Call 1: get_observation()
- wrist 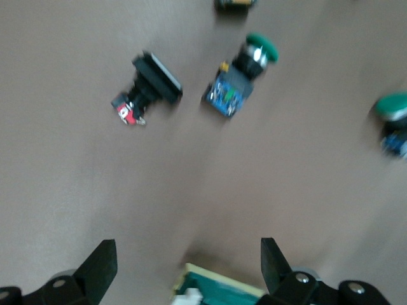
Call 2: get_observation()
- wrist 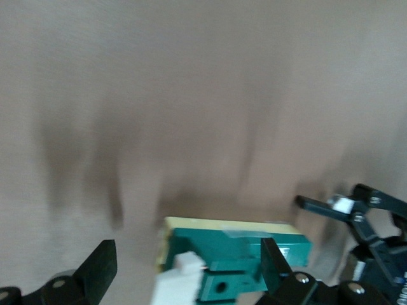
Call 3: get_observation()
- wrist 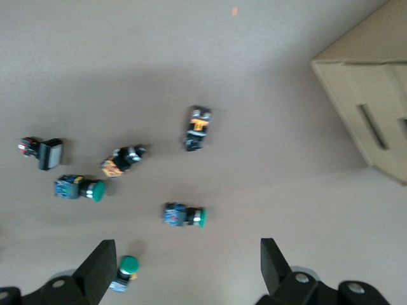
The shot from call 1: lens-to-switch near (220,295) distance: 27 cm.
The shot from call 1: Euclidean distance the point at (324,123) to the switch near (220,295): 23 cm.
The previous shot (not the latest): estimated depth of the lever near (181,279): 14 cm.
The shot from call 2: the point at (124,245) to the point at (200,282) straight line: 6 cm.
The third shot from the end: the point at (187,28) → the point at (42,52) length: 13 cm.
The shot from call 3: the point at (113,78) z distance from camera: 40 cm.
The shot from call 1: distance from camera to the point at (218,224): 29 cm.
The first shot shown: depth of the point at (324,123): 29 cm.
